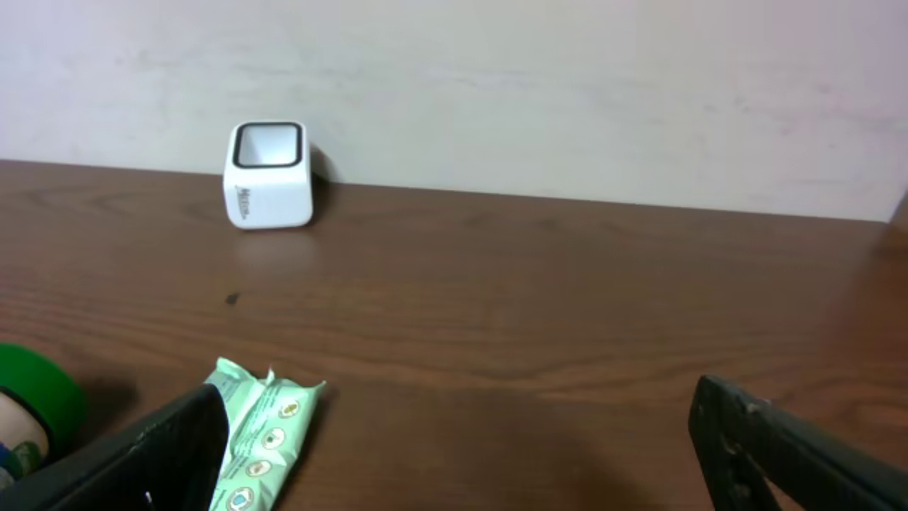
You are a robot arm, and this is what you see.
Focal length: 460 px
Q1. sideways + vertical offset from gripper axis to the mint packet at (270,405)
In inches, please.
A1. 4.2 to the left, 4.7 down

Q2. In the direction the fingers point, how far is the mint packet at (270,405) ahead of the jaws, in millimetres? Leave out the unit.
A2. 134

